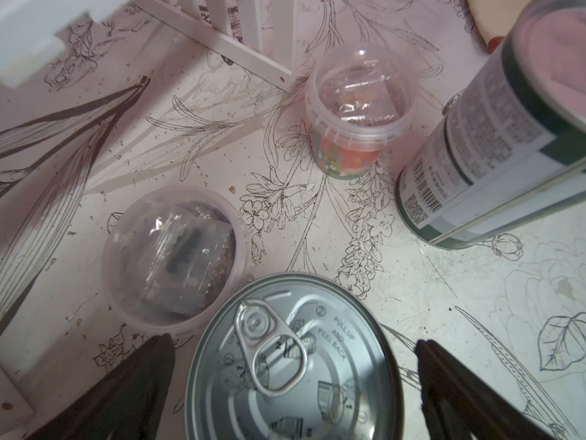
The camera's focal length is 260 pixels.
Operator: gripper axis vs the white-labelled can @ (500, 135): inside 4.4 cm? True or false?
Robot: false
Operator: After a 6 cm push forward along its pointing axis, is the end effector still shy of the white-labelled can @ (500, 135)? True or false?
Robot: false
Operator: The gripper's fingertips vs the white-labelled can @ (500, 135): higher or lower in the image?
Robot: lower
